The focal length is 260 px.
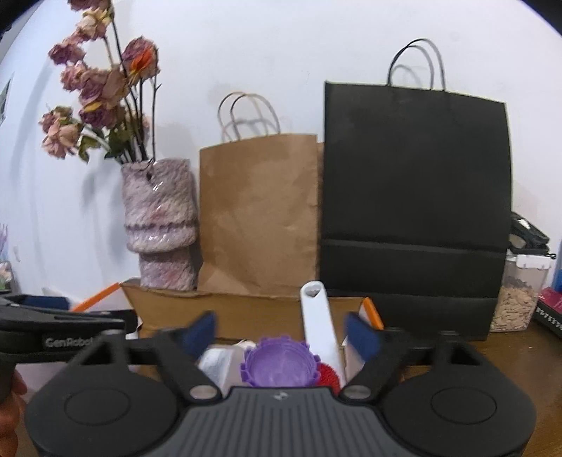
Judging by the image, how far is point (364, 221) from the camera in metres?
0.294

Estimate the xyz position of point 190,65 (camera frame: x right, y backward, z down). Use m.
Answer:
(-0.183, -0.397, -0.375)

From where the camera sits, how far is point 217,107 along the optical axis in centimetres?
41.0

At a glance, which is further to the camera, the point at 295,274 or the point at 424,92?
the point at 295,274

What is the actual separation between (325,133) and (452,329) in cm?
30.2

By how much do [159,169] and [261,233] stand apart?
0.187m

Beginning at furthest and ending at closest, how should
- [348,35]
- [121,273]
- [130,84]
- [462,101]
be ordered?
[121,273], [348,35], [130,84], [462,101]

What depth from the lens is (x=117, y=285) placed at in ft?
1.007

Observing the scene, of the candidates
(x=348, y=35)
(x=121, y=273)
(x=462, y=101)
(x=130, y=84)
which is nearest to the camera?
(x=462, y=101)

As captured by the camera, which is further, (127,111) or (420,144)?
(127,111)

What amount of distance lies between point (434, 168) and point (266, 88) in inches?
11.84

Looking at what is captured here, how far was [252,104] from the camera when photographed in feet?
1.291

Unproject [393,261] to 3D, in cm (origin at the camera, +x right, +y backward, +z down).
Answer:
(13.2, -29.2, 0.8)

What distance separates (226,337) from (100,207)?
1.718ft

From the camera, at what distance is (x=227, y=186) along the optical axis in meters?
0.389

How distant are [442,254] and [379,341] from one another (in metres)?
0.245

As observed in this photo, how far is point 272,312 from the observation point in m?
0.296

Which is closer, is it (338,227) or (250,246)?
(338,227)

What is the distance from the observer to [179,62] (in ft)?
1.308

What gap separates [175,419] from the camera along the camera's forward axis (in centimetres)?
4.4

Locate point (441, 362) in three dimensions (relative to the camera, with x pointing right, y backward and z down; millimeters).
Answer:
(50, -65, 34)

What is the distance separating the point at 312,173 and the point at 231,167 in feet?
0.415

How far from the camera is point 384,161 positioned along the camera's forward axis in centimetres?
27.3
